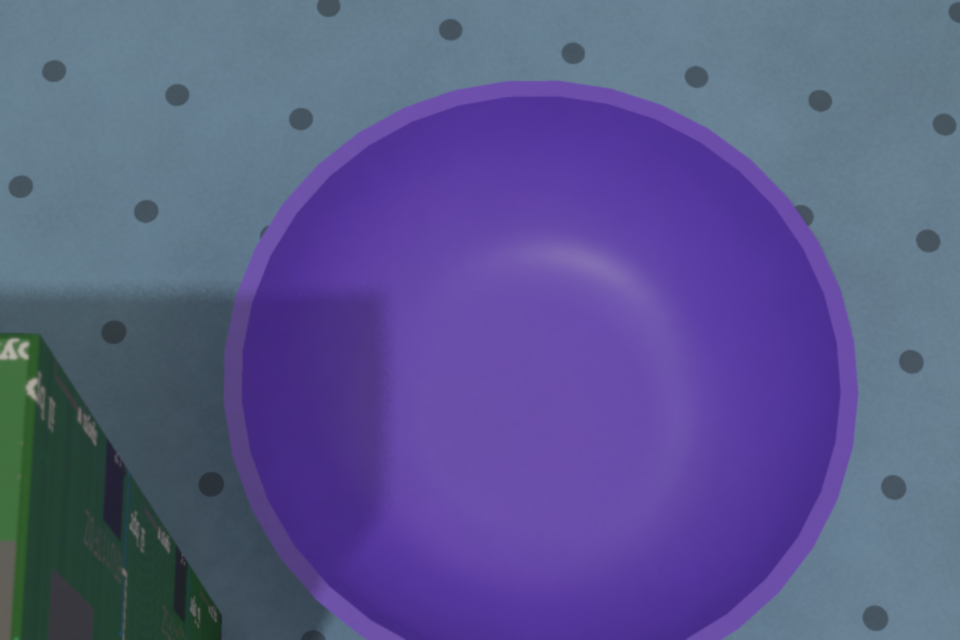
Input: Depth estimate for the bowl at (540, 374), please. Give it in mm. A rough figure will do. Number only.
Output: 363
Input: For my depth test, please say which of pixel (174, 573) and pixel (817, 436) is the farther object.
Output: pixel (817, 436)
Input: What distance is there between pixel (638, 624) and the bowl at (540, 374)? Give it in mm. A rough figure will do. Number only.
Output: 51
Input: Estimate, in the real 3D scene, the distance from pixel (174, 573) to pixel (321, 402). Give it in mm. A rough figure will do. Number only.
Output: 72
